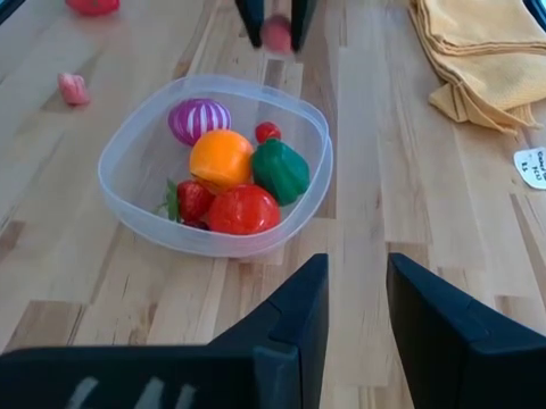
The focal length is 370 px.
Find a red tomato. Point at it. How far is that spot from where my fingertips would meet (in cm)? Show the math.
Where the fingertips would meet: at (361, 270), depth ≈ 10.9 cm
Red tomato: at (241, 209), depth ≈ 27.6 cm
Forward = object depth − fingertip depth = 27.6 − 10.9 = 16.7 cm
Right of the fingertips ≈ -7.3 cm
Down from the fingertips ≈ -1.7 cm
Total distance = √(forward² + right² + down²) = √(16.7² + (-7.3)² + (-1.7)²) = 18.3 cm
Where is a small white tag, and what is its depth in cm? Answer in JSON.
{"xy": [538, 167], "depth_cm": 40.3}
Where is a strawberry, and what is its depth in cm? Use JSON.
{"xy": [191, 200], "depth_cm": 29.2}
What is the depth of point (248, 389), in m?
0.036
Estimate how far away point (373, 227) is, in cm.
33.2
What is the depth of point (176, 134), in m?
0.320
